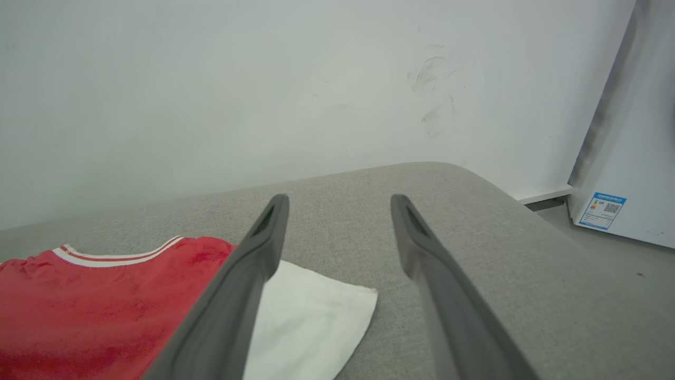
Give an estimate of the distance between the pale wall at (263, 79) and the point at (221, 321). Reply in plain English.
Going straight from the pale wall at (263, 79) to the point at (221, 321) covers 19.6 in.
So how far away from us is the pale wall at (263, 79) in this picture? Reply in plain English.
From the viewpoint of this photo, the pale wall at (263, 79) is 19.1 in away.
From the camera's point of view, how much farther is the point at (277, 178) than the point at (468, 296)? Reply in plain English.
Along the optical axis, the point at (277, 178) lies beyond the point at (468, 296) by 20.6 in.
